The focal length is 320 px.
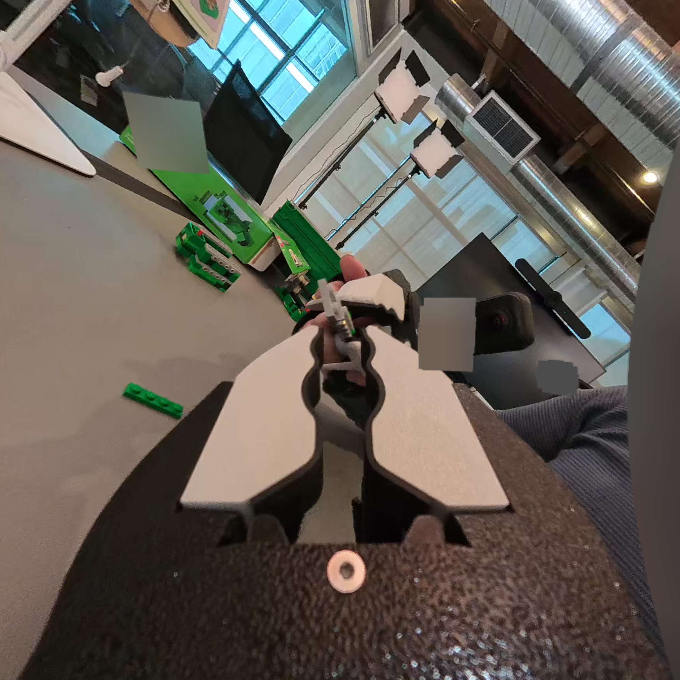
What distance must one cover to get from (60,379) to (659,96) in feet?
9.887

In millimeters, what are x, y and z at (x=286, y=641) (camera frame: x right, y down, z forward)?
(-7, 41, 41)

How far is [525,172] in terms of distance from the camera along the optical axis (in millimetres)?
3289

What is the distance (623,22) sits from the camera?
1.865m

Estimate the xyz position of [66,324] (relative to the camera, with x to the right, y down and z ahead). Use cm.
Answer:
(-14.8, -0.8, 17.3)

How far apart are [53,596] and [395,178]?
15.932ft

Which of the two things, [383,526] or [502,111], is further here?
[502,111]

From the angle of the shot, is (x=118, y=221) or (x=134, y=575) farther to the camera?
(x=118, y=221)

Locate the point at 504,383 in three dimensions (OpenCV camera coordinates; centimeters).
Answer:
(156.0, 41.3, 294.4)

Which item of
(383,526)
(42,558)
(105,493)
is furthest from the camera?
(383,526)

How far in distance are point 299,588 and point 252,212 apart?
21.92 inches

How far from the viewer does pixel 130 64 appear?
2.755 meters

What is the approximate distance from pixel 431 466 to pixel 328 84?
5076 millimetres

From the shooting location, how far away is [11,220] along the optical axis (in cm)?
19.9

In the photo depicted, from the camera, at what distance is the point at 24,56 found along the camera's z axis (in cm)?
214.6

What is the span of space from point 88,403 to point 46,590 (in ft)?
0.255

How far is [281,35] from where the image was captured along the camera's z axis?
4.201m

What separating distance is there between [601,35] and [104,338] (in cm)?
299.8

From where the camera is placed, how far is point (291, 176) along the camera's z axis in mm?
4318

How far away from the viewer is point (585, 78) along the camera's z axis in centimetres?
209.9

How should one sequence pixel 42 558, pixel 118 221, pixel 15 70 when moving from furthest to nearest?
pixel 15 70, pixel 118 221, pixel 42 558

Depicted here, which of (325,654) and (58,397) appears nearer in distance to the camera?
(325,654)

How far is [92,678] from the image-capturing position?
3.8 centimetres
